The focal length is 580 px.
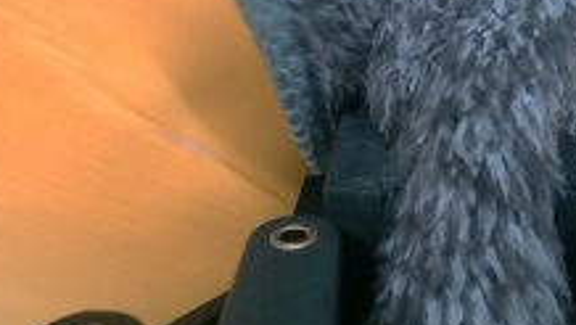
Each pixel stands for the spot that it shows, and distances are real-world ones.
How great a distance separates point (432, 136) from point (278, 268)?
0.027 m

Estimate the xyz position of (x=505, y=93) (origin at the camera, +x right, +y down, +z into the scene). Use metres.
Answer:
(0.030, -0.009, 0.075)

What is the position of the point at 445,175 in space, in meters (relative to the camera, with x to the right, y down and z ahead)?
(0.021, 0.002, 0.073)

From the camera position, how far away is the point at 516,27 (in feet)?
0.254

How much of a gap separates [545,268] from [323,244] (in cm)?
2.7

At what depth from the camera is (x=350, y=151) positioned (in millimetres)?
87

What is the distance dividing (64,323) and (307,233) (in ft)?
0.093

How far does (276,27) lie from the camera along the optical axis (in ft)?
0.322

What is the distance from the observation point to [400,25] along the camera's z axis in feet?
0.296

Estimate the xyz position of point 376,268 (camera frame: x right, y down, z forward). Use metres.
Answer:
(0.012, 0.014, 0.078)

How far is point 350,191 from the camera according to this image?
7.7cm

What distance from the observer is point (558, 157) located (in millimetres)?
81

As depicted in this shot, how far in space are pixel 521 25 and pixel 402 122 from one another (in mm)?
23

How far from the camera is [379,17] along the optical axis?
0.096m

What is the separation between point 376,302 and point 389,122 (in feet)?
0.089

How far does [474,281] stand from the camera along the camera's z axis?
0.219 ft

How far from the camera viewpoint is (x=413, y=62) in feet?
0.282

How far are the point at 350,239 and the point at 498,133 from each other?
0.025 m
